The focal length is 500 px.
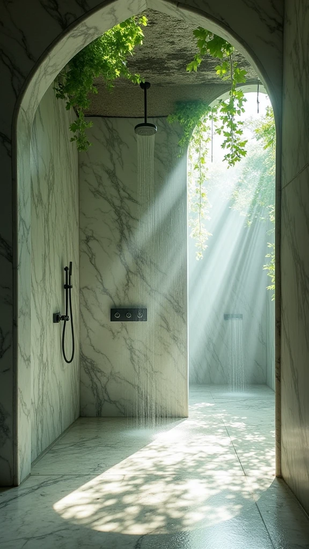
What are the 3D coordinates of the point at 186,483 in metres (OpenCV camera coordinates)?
(0.18, 1.18, 2.81)

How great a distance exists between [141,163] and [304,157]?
2.48 m

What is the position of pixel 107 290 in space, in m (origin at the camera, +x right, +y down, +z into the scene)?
(-0.44, 0.15, 4.65)

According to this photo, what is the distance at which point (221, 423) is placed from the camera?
432cm

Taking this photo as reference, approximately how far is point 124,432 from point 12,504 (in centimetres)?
156

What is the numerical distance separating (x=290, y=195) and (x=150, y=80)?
7.74 feet

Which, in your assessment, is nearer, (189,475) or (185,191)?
(189,475)

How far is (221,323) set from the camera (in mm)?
6562

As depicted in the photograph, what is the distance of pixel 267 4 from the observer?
282 centimetres

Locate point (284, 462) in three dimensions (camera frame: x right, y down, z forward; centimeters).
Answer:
(73, 106, 282)

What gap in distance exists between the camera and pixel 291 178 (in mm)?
2648

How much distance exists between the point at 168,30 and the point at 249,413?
3.37 meters

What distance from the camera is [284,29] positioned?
2.79 metres

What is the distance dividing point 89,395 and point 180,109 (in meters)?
2.76

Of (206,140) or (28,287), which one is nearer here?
(28,287)

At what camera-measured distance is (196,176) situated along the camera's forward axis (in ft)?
19.4

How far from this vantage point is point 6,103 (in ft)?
9.33

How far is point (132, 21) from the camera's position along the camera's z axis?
3352 millimetres

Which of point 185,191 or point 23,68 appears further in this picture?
point 185,191

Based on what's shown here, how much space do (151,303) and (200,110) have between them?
1.82 meters

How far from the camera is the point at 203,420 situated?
4418 mm

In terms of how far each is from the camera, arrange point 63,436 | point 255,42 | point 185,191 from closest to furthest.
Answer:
1. point 255,42
2. point 63,436
3. point 185,191

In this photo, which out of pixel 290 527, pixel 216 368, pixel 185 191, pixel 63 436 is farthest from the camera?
pixel 216 368
